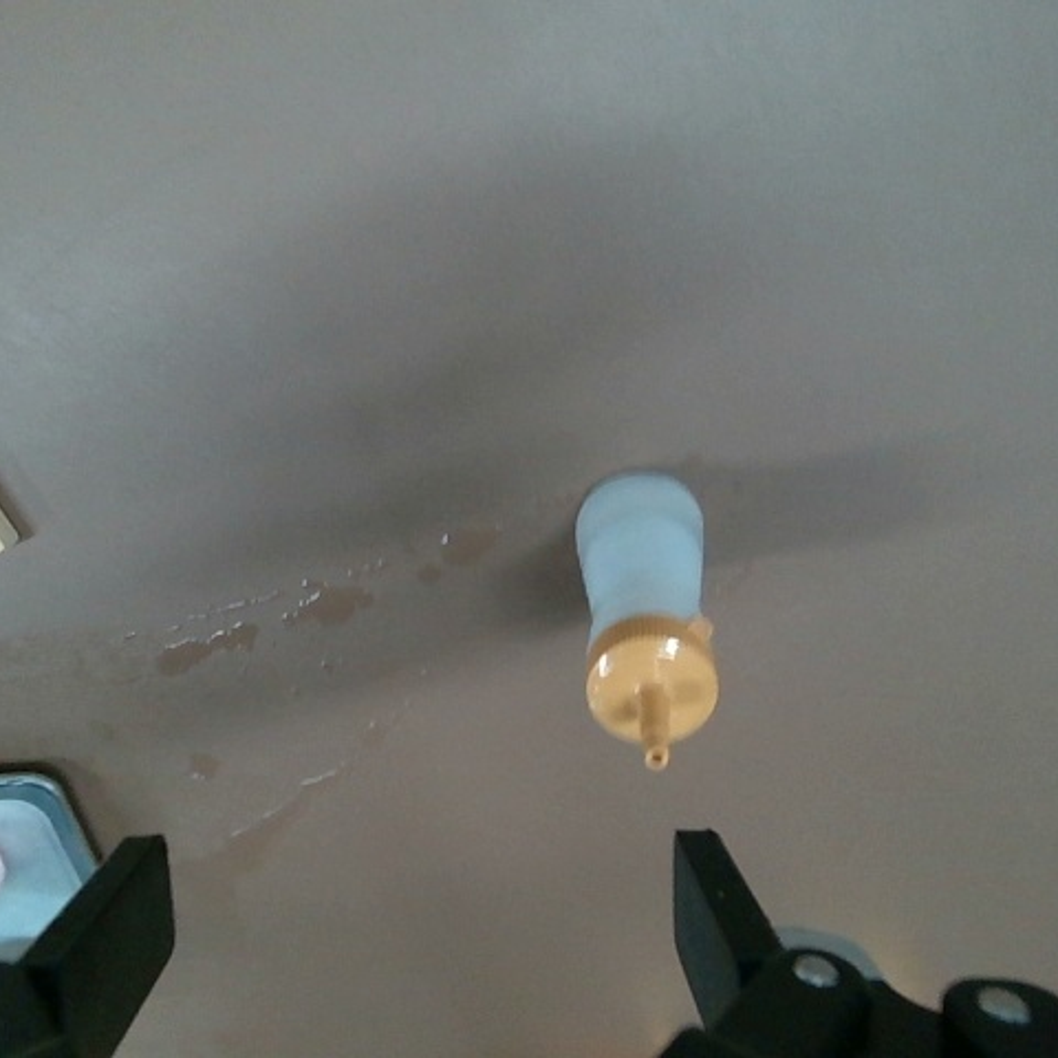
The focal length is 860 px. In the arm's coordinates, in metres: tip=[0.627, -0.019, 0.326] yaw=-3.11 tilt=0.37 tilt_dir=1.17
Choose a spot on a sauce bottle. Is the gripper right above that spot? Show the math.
Sauce bottle: pixel (646, 607)
Where the gripper would land: (551, 376)
Error right in the image ≈ 0.051 m
Error up in the image ≈ -0.062 m
Image right, in the arm's axes = (cos(yaw), sin(yaw)) = (cos(-3.11), sin(-3.11)) = (-1.000, -0.032)
Image up, in the arm's axes = (-sin(yaw), cos(yaw)) = (0.032, -1.000)
Move = error right × image right + error up × image up = 0.051 × (-1.000, -0.032) + (-0.062) × (0.032, -1.000) = (-0.053, 0.060) m
New position = tip + move = (0.627, -0.019) + (-0.053, 0.060) = (0.574, 0.041) m
Length of the move = √((-0.053)² + 0.060²) = 0.080 m
Lined up (within 0.02 m)? 0.080 ≥ 0.02, so no
